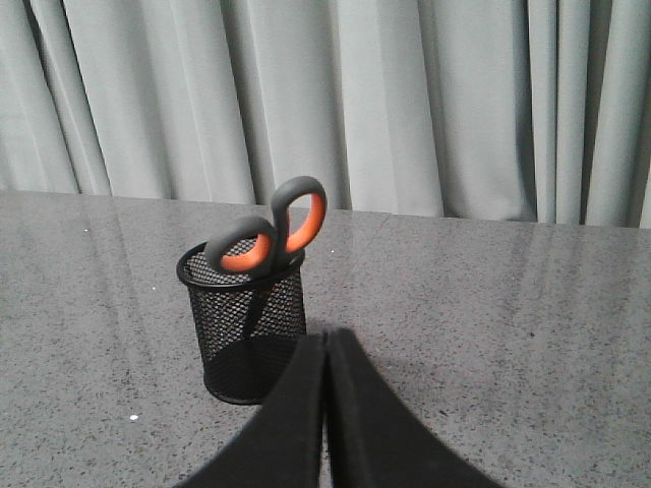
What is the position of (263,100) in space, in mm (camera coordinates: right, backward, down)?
(-89, -676, -181)

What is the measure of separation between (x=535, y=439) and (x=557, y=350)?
9.9cm

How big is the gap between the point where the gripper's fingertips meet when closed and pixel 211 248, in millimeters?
161

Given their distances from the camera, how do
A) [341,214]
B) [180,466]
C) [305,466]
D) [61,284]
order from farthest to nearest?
[341,214] > [61,284] > [180,466] > [305,466]

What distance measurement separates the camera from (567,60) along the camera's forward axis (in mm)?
550

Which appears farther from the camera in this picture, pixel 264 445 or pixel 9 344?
pixel 9 344

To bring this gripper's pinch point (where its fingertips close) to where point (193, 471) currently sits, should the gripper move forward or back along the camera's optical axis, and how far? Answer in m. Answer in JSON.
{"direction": "forward", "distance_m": 0.184}

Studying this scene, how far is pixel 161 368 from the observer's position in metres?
0.40

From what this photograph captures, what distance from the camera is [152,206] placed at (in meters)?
0.77

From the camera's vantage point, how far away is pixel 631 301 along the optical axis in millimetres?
438

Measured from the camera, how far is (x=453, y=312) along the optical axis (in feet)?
1.45

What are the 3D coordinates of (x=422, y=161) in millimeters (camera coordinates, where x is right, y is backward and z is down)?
(119, -638, -92)

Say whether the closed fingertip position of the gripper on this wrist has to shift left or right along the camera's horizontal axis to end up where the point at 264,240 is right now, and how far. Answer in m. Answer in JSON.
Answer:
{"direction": "left", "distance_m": 0.038}

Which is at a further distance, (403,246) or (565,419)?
(403,246)

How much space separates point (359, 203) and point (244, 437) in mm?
635

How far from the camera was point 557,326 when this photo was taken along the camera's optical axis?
0.41 metres

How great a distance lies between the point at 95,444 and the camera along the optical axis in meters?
0.33

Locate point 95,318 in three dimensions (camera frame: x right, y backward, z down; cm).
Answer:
(-22.3, -47.7, 8.1)

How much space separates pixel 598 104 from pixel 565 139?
0.05 meters

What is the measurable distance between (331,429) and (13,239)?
0.73m

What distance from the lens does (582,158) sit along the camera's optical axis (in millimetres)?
597

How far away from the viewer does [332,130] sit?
2.269 ft

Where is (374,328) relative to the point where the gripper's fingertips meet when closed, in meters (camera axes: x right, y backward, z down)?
(0.038, -0.309, 0.050)

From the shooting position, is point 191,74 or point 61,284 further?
point 191,74

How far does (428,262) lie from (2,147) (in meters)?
0.81

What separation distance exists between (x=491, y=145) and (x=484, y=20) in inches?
5.77

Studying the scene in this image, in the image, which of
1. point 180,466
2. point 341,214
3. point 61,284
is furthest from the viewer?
point 341,214
